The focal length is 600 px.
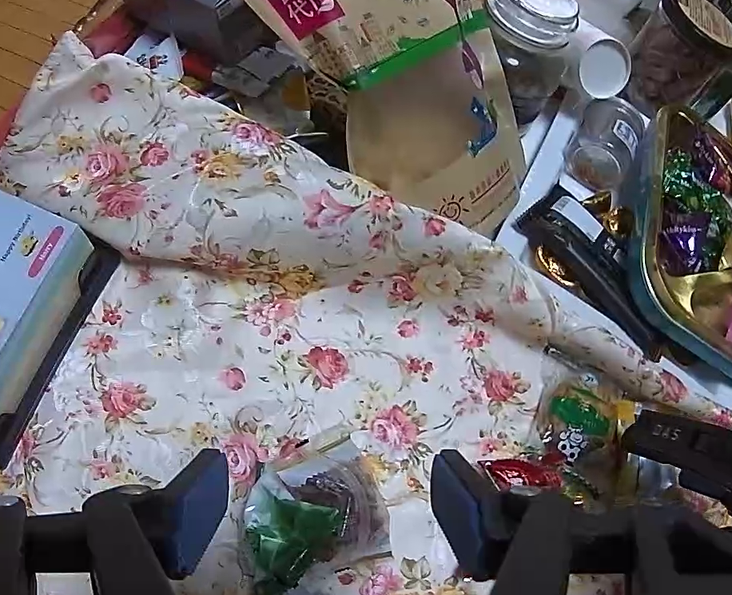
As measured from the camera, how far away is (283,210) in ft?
1.06

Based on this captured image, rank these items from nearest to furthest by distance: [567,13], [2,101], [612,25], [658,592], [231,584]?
[658,592] → [231,584] → [567,13] → [612,25] → [2,101]

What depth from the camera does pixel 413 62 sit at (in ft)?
1.07

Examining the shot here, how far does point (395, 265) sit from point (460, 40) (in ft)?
0.50

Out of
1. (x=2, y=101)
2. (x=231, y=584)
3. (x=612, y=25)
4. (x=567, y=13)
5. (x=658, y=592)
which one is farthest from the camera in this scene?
(x=2, y=101)

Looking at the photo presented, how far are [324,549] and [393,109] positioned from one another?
240 millimetres

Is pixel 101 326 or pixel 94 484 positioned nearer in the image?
pixel 94 484

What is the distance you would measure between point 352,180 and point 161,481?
0.20 meters

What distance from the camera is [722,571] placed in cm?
7.1

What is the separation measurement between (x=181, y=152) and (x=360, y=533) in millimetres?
235

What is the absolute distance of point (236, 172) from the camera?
1.065 feet

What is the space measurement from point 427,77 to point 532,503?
11.43 inches

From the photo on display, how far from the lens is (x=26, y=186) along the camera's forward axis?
32.6 cm

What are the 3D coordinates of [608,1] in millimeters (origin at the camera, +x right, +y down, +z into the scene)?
(258, -313, 538)

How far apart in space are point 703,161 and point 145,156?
0.40 m

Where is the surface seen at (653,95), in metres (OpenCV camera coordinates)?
(0.259, -0.183, 0.470)

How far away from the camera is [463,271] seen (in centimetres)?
36.3

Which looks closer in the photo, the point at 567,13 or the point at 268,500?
the point at 268,500

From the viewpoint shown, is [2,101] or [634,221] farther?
[2,101]

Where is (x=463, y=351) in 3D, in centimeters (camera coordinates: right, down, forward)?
(6.3, 3.5, 38.0)

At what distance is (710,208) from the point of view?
37.5 cm

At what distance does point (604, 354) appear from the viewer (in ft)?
1.18

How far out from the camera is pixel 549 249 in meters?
0.41
